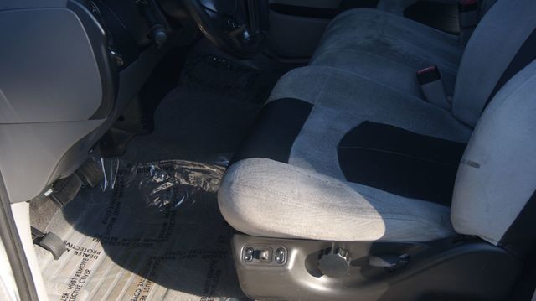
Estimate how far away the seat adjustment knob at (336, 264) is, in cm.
133.9
